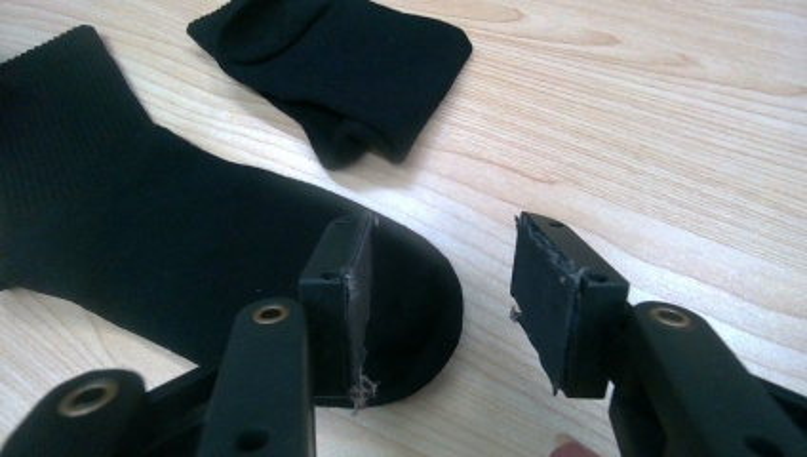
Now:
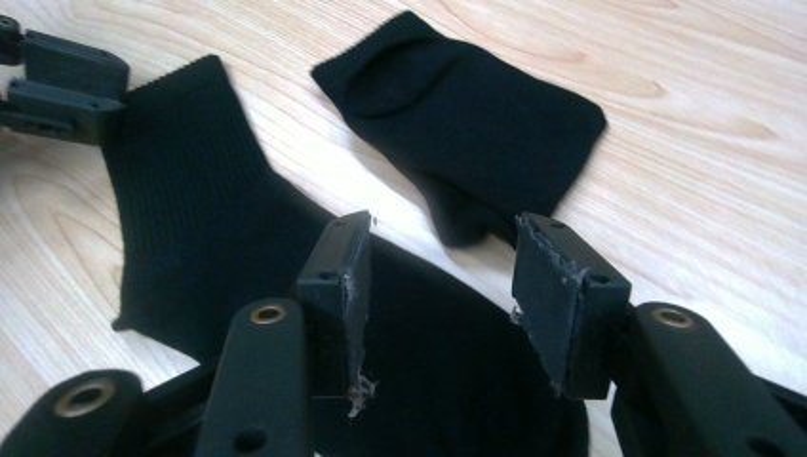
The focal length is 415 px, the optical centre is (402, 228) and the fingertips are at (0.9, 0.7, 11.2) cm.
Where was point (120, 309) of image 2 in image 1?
out of view
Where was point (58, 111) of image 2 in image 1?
out of view
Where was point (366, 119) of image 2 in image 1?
[243, 65]
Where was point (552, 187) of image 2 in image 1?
[424, 105]
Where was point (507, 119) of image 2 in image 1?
[378, 50]
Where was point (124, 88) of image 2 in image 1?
out of view
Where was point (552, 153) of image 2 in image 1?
[420, 73]
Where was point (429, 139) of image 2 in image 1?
[304, 75]
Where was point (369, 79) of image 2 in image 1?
[245, 29]
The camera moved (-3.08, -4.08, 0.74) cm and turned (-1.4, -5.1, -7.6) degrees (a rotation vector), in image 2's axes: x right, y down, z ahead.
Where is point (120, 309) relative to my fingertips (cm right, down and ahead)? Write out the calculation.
Same point in image 1: out of view, so can't triangulate
Depth by eye: about 17.5 cm
Right of the camera = (x - centre x) * depth / focal length = (120 - 402) * 17.5 / 415 = -11.9 cm
Down from the camera = (y - centre y) * depth / focal length = (309 - 228) * 17.5 / 415 = 3.4 cm
From the fingertips = (right, down, depth) - fingertips = (-11.9, 3.4, 17.5) - (0.9, 0.7, 11.2) = (-12.8, 2.7, 6.3) cm
Between the fingers? no
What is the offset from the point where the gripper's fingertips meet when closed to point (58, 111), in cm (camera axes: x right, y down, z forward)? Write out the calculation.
Same point in image 1: out of view, so can't triangulate
Depth by eye: about 18.2 cm
Right of the camera: about -15.3 cm
Down from the camera: about -5.2 cm
From the fingertips = (right, down, depth) - fingertips = (-15.3, -5.2, 18.2) - (0.9, 0.7, 11.2) = (-16.2, -5.9, 7.0) cm
Between the fingers? no
